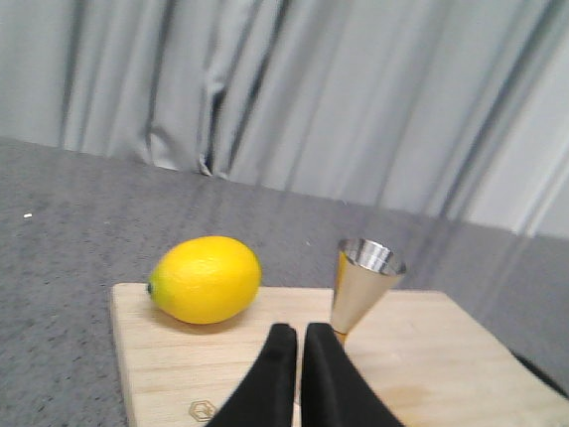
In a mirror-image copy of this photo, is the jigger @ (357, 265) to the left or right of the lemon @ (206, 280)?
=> left
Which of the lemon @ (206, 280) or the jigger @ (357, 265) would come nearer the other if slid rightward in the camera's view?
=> the lemon
